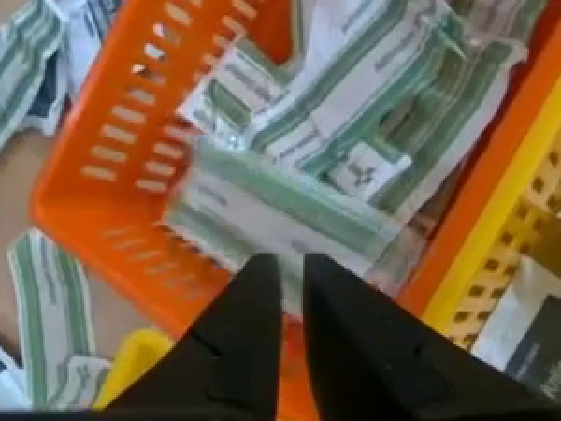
**Question:** Is the blurred strip seen at 275,201 more than 300 mm from where the picture was taken?
**Answer:** No

**Question:** Is the spot at 68,275 more than 530 mm from where the picture was taken?
**Answer:** No

**Question:** Is the spot at 350,283 more than 200 mm from where the picture was taken?
**Answer:** No

**Question:** Is the spot at 116,36 more than 70 mm from where the picture was taken?
**Answer:** Yes

**Question:** Is the spot at 371,47 more than 300 mm from where the picture was taken?
**Answer:** No

